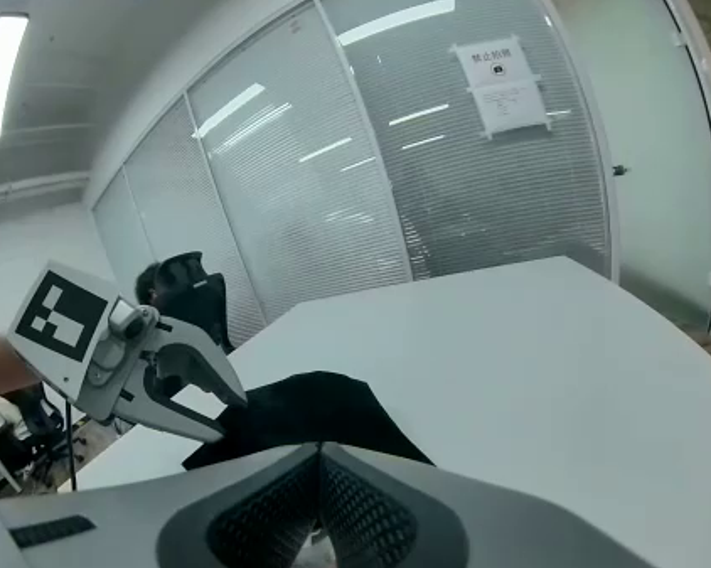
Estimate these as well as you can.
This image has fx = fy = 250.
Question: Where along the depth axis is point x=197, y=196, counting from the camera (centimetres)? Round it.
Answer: I'd say 166 centimetres.

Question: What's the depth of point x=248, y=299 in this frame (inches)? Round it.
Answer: I'd say 70 inches.

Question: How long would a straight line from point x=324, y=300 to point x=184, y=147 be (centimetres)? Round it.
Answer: 168 centimetres or so.

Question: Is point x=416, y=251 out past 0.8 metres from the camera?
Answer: Yes.

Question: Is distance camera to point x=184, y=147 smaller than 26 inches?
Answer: No.

